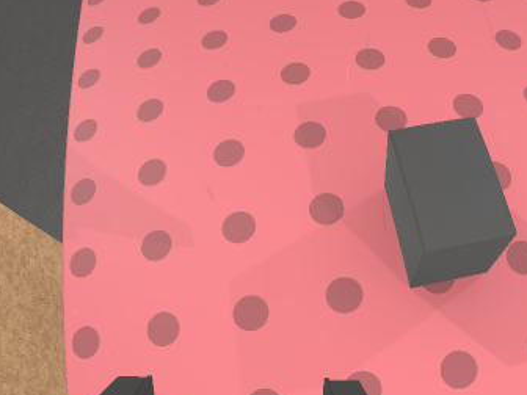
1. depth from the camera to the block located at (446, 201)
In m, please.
0.138 m
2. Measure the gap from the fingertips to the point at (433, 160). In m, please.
0.091 m
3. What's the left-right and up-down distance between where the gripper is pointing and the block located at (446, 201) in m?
0.058 m to the right, then 0.035 m up
